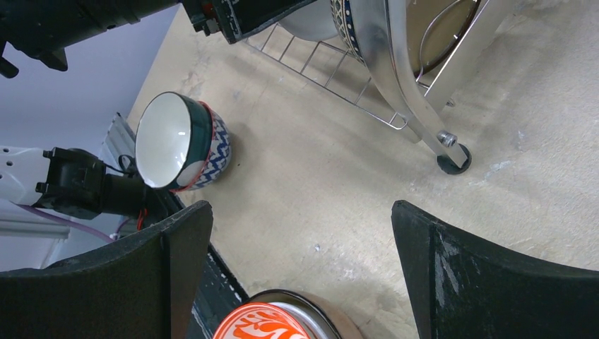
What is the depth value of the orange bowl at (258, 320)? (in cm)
22.3 cm

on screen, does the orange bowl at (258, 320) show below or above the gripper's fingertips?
below

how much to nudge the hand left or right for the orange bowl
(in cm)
left: 3.2 cm

